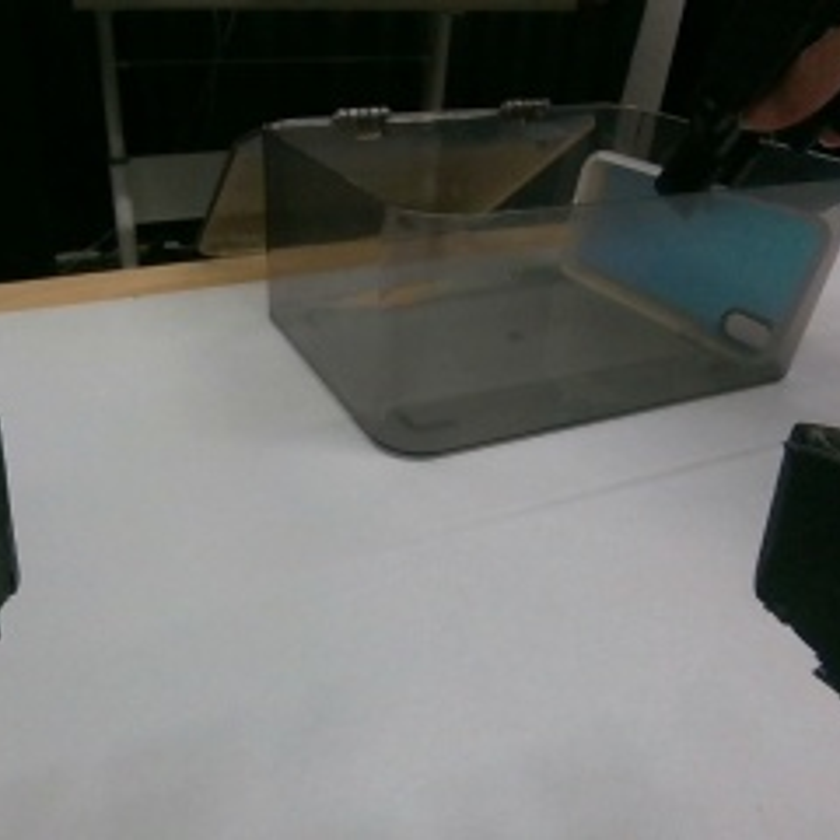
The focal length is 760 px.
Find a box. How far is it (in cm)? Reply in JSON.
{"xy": [512, 299], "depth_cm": 27.5}
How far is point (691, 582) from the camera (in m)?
0.245
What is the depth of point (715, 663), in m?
0.217
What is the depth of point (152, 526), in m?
0.261
